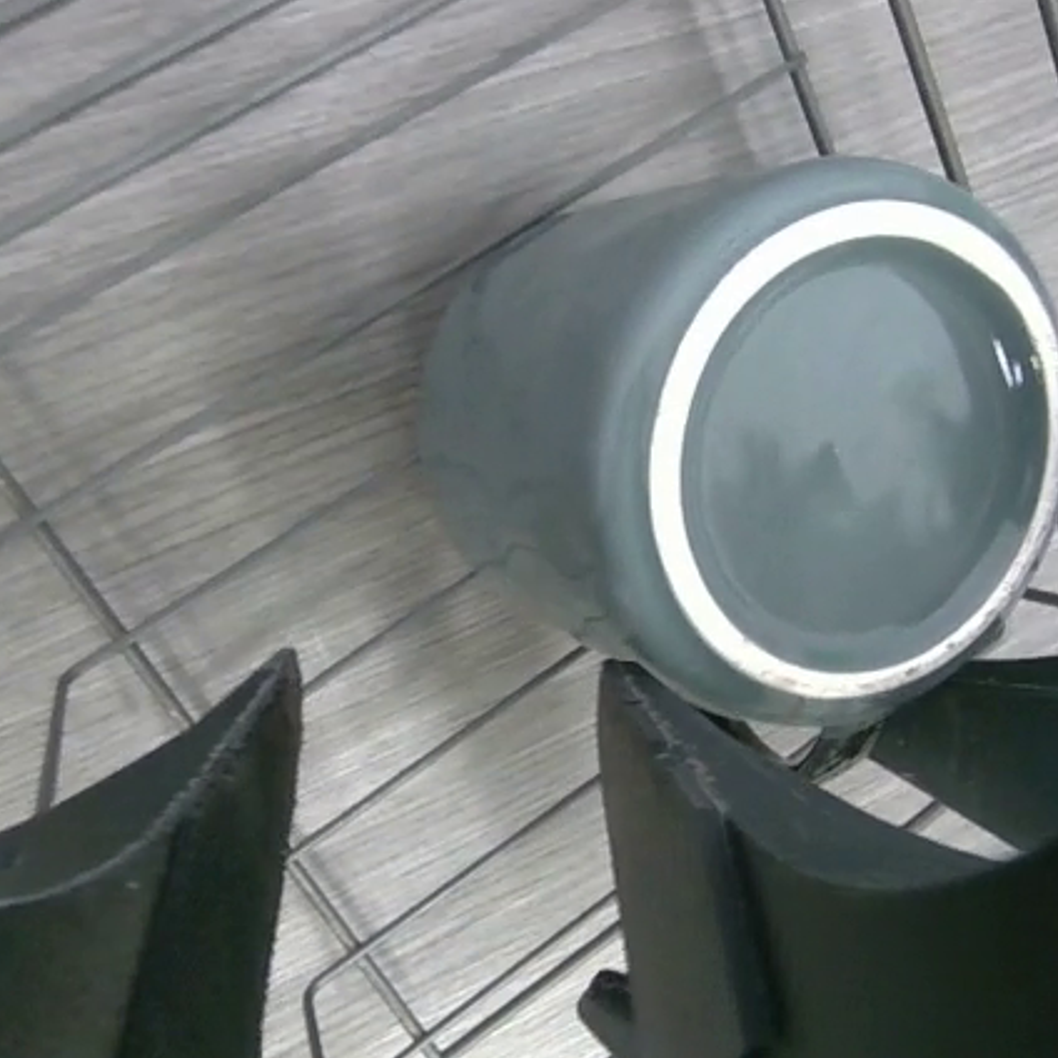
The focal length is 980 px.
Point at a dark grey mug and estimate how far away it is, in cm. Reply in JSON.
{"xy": [747, 425], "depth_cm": 13.1}
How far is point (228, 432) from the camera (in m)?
0.216
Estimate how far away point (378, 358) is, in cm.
22.3
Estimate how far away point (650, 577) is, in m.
0.130
